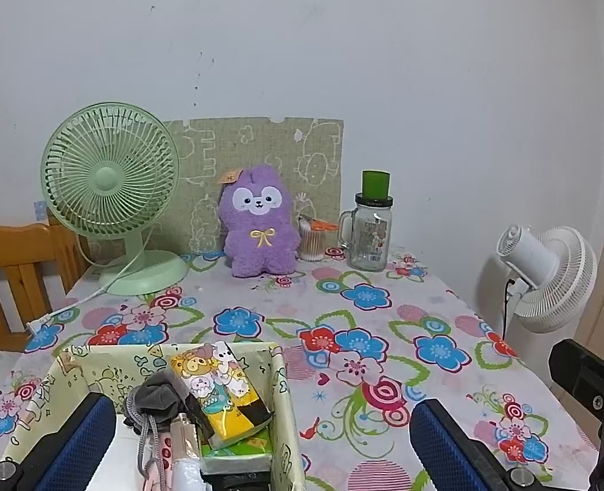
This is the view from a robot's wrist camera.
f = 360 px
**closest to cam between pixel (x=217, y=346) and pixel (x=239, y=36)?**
pixel (x=217, y=346)

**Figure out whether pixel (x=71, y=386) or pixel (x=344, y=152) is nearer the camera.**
pixel (x=71, y=386)

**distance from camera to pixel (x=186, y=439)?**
8.7in

